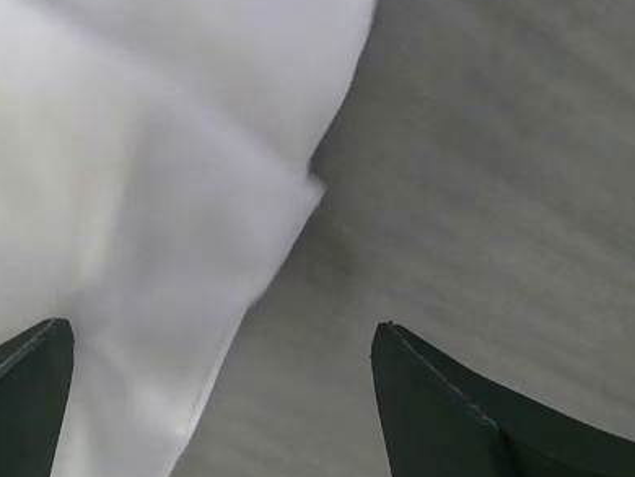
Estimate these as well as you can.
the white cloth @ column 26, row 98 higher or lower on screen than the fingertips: Higher.
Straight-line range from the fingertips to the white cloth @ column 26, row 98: 6.8 centimetres.
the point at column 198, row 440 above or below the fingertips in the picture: Below.
